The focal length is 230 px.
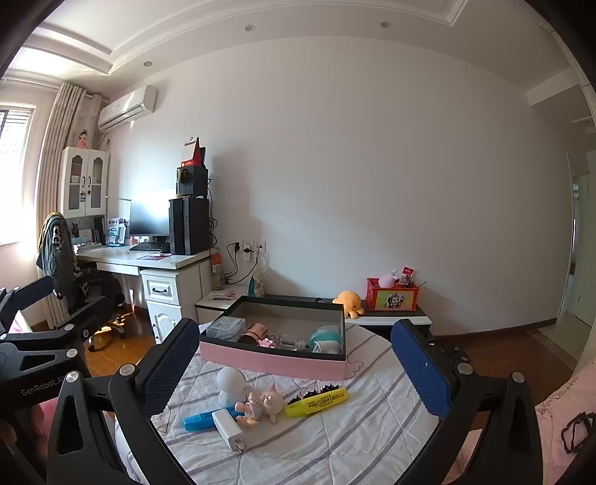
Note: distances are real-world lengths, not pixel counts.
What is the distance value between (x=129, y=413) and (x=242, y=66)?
2.175 metres

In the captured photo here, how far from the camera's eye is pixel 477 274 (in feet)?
4.612

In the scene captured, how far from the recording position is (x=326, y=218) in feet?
4.992

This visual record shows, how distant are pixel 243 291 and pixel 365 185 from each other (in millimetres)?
1095

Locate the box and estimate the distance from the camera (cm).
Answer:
(273, 362), 37.5 cm

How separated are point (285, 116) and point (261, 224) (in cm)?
81.8

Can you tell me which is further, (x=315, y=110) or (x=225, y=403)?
(x=315, y=110)

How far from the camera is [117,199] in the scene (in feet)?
5.805

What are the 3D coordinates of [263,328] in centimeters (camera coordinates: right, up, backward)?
(-6.5, -15.4, -46.9)

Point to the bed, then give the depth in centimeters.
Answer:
[335, 440], 22.9 centimeters

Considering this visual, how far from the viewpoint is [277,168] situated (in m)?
1.515

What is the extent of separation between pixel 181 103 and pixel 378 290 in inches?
86.32

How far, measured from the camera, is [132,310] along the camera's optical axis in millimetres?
1961

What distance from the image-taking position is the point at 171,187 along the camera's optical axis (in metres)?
1.650

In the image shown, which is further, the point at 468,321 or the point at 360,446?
the point at 468,321

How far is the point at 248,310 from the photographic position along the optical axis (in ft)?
2.023

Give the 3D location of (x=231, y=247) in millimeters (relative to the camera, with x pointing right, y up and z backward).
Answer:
(-452, 57, -1631)

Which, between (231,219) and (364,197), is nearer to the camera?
(364,197)

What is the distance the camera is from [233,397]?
0.286 meters

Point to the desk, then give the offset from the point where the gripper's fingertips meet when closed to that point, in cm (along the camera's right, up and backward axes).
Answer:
(147, 264), offset (-87.1, -1.6, -104.2)
